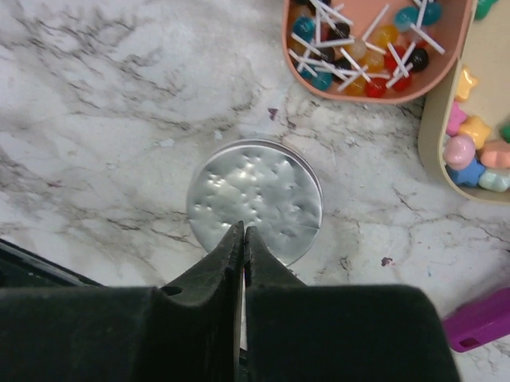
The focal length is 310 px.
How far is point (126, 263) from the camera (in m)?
0.28
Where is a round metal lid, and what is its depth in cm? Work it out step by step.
Pixel: (257, 182)
Edges: (189, 188), (321, 210)
Size in pixels = sqrt((321 - 189)^2 + (210 - 188)^2) = 134 px
Real size ≈ 8.0 cm
Depth = focal length * real size / size in pixels = 310 * 8.0 / 134 = 18.5 cm
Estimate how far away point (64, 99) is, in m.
0.25
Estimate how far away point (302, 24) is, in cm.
19.4
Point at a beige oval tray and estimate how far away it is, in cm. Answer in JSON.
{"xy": [486, 55], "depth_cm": 20.6}
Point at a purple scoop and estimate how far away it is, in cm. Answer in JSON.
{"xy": [479, 322], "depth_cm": 23.8}
